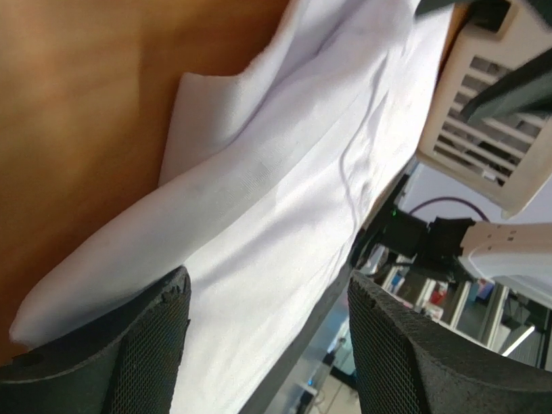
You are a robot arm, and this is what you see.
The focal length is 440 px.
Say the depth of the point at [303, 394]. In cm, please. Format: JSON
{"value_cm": 94.5}
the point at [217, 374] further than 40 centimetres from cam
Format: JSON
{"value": false}
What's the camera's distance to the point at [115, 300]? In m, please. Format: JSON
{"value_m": 0.104}
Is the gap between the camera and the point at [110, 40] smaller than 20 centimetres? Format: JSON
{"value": true}
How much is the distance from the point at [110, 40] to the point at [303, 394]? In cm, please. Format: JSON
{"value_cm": 97.0}
